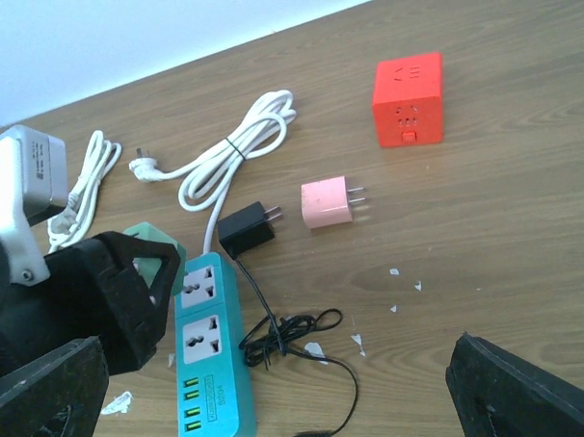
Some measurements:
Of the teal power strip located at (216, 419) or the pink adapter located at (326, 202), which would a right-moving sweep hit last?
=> The pink adapter
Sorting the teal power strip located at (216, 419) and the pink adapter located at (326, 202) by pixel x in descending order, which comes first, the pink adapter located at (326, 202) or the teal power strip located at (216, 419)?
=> The pink adapter
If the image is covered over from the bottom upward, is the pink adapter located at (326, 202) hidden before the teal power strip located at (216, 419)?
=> No
